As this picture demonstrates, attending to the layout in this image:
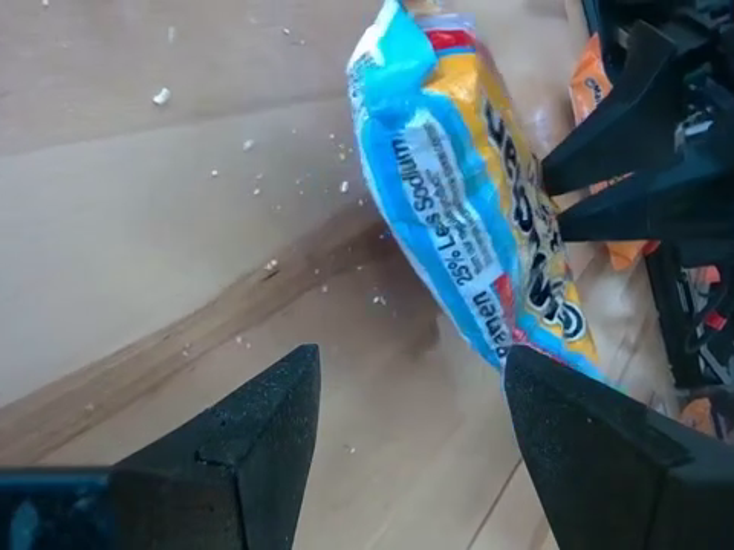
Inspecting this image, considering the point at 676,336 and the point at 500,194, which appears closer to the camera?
the point at 500,194

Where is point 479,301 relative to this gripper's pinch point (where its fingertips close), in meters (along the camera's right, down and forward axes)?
(0.021, -0.013, 0.029)

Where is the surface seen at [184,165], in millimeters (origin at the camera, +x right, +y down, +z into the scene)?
(-45, -27, 123)

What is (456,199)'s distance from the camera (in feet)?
0.42

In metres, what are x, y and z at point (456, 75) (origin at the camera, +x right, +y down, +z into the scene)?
(0.024, -0.053, 0.132)

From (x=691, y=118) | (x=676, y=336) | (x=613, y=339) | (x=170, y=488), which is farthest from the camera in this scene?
(x=676, y=336)

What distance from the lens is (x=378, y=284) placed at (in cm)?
17.1

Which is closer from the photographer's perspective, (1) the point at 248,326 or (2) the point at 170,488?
(2) the point at 170,488

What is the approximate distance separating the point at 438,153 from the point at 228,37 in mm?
68

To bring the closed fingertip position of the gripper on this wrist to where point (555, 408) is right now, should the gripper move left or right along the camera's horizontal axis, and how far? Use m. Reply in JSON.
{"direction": "right", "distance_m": 0.021}

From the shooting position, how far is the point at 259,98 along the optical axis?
5.63 inches

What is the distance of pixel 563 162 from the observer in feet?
0.67

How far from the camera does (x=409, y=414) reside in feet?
0.57

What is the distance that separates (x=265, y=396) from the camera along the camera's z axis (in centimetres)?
7.9

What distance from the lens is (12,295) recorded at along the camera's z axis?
94 millimetres

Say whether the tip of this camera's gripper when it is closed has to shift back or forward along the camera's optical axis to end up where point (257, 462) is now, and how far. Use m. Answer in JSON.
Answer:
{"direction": "back", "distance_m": 0.044}

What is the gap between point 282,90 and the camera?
150mm

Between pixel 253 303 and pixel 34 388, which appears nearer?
pixel 34 388

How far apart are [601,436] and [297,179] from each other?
11.0 cm

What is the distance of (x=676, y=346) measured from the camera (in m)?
0.45

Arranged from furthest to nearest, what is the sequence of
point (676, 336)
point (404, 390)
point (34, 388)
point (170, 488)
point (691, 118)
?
point (676, 336) > point (691, 118) > point (404, 390) > point (34, 388) > point (170, 488)

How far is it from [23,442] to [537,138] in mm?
282

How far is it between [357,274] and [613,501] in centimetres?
10.8

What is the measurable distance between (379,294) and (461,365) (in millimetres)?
55

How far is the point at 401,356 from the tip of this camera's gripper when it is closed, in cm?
6.6

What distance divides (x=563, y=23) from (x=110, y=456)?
385mm

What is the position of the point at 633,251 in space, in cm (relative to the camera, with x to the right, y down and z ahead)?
(17.0, -1.5, 31.3)
